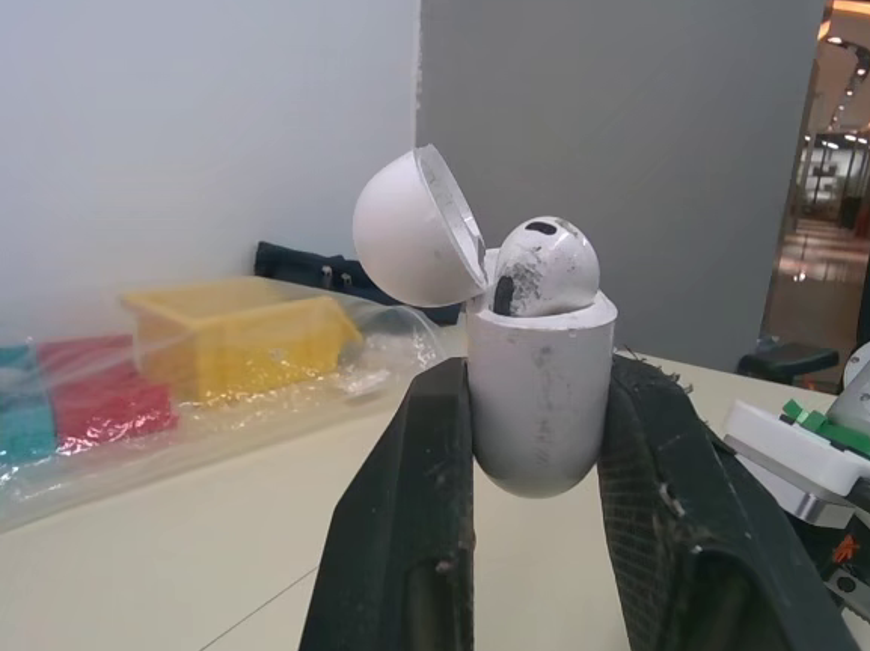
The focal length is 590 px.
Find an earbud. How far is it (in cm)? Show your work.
Pixel: (548, 264)
Edge pixels: (496, 267), (597, 267)
Size in pixels = 597 - 496 = 101 px
True size ≈ 1.4 cm
Depth = focal length · true size / size in pixels = 590 · 1.4 / 101 = 8.2 cm
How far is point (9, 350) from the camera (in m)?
0.500
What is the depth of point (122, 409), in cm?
39.3
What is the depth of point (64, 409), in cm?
38.5
